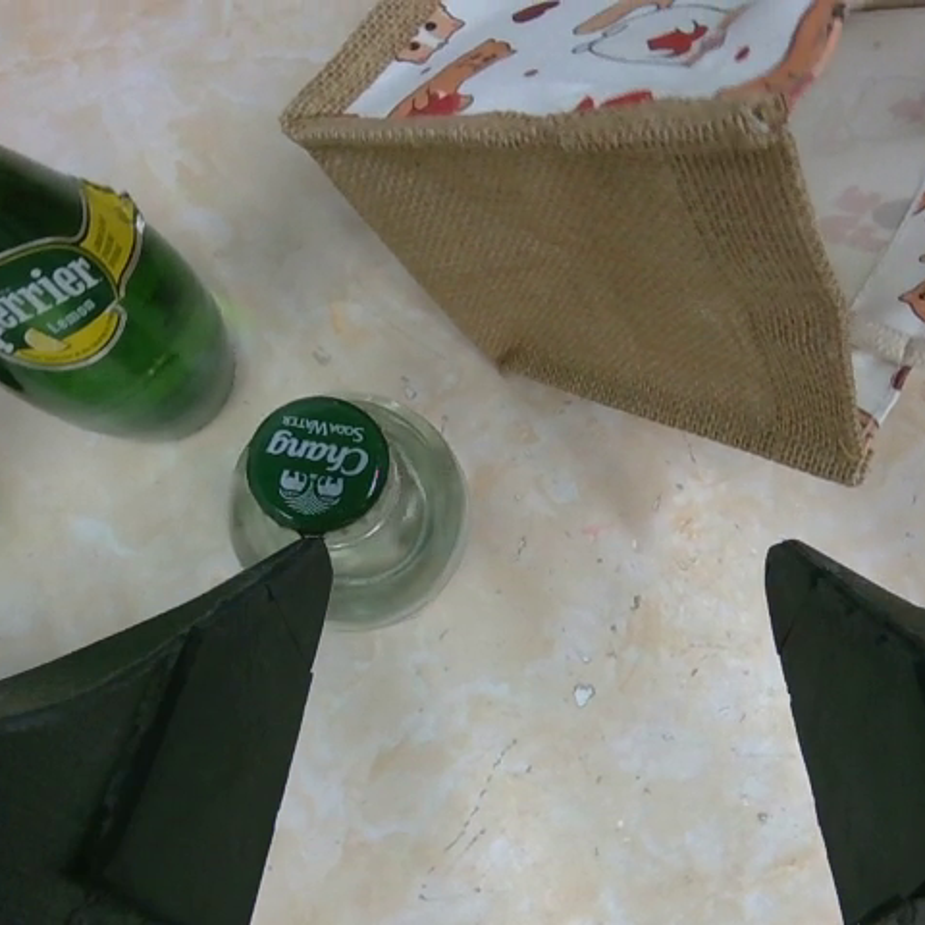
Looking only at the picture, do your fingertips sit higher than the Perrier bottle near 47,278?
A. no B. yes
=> A
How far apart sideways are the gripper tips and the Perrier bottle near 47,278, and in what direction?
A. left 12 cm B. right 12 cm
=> A
